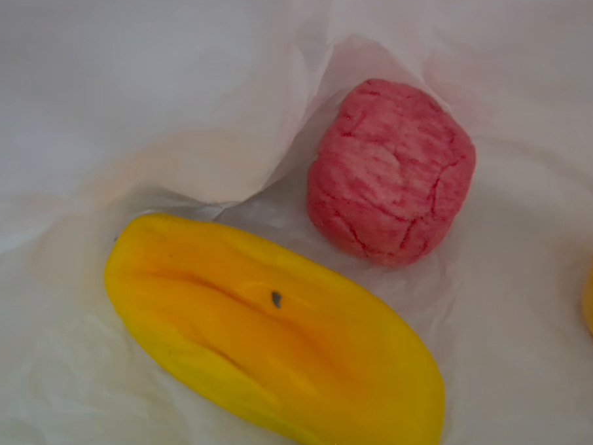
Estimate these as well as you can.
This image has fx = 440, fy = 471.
**Question:** Can you estimate how long the elongated yellow-orange fruit seen at [272, 344] is?
**Answer:** 13.3cm

**Question:** Grasp planning: width of the red-pink fruit seen at [389, 175]?
**Answer:** 6.0cm

**Question:** what is distance of the elongated yellow-orange fruit seen at [272, 344] to the camera
**Answer:** 14.5cm

**Question:** From this vantage point, how far off is the red-pink fruit seen at [389, 175]?
**Answer:** 15.9cm

